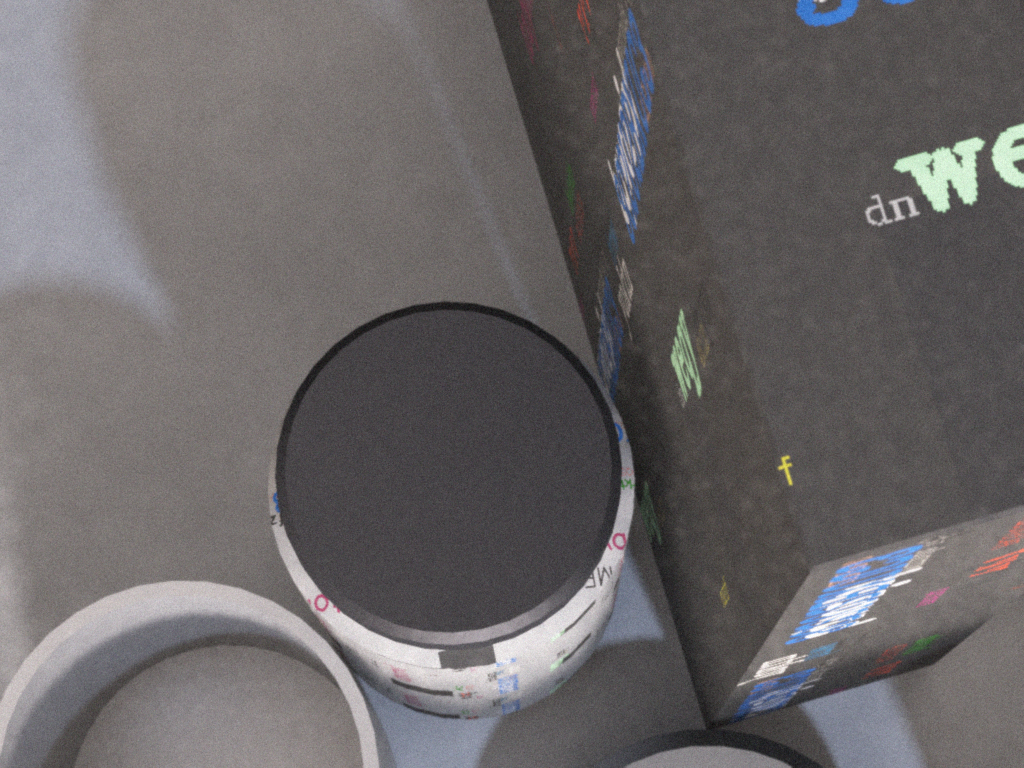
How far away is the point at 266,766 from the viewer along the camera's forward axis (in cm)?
75.0

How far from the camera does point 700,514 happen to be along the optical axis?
1.995ft

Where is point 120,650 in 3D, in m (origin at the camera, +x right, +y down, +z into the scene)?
(-0.084, 0.057, 0.709)

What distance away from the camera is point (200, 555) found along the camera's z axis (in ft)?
2.50

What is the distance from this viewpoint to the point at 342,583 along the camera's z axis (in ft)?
2.00

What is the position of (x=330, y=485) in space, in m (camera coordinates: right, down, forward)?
(-0.034, 0.019, 0.614)

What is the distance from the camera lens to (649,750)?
2.362ft

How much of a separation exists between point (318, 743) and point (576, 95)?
199 mm

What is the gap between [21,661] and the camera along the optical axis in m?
0.76

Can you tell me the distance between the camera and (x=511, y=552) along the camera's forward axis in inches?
24.07

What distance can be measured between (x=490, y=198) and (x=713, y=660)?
15.0cm

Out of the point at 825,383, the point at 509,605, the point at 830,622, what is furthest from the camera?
the point at 509,605

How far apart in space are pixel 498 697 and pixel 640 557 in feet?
0.24

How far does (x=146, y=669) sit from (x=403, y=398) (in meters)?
0.16

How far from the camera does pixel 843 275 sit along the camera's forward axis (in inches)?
18.48

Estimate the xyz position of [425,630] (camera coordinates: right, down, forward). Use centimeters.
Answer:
(-1.6, 4.5, 60.9)

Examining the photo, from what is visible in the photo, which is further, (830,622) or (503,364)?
(503,364)

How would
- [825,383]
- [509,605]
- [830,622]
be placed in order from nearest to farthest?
[825,383] → [830,622] → [509,605]

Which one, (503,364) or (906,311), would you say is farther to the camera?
(503,364)

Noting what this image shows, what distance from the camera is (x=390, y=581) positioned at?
0.61 metres

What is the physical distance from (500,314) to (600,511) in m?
0.04

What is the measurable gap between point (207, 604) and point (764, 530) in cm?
19.5
